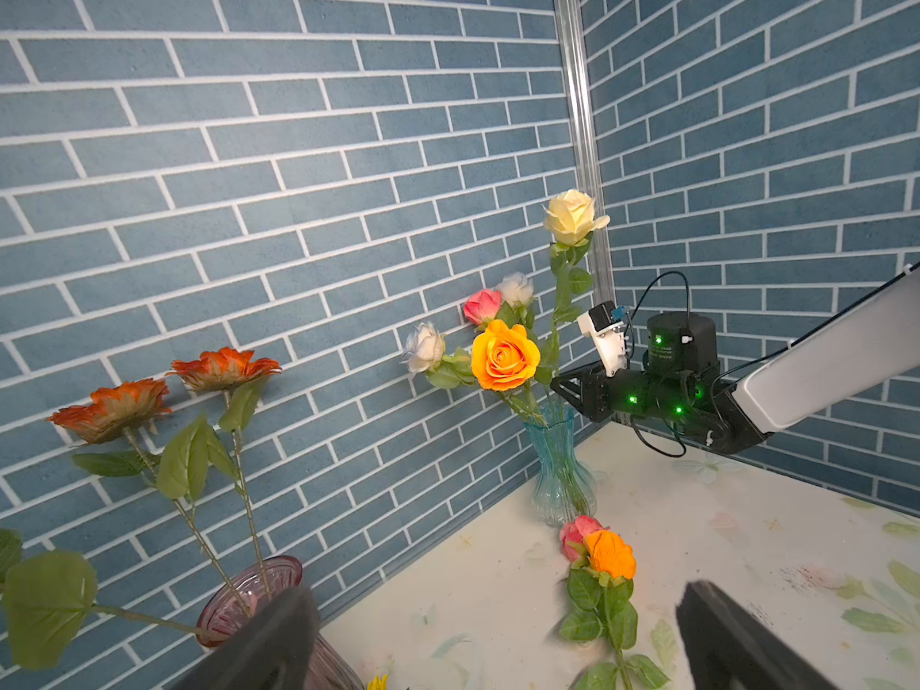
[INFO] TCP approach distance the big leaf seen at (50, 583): 0.130 m
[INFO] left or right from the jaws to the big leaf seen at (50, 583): left
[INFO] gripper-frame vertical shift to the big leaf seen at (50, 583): down: 0.178 m
